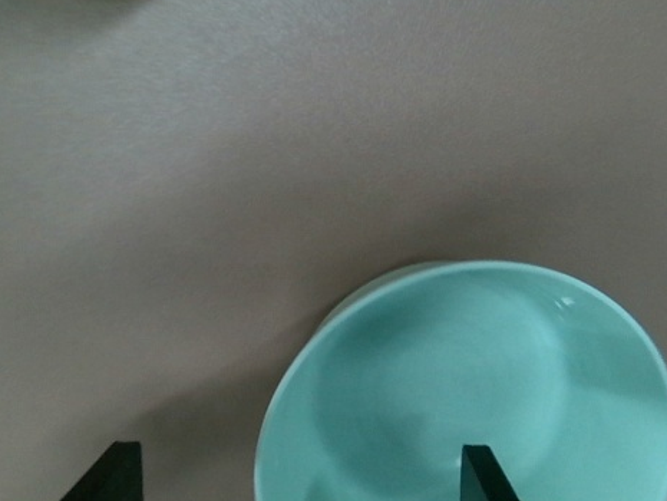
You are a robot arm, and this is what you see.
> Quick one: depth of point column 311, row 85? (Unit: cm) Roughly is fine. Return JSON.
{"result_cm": 17}
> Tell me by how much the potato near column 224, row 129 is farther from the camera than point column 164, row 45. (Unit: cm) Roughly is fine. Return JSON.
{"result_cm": null}
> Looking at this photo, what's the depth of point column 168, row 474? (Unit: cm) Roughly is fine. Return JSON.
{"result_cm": 19}
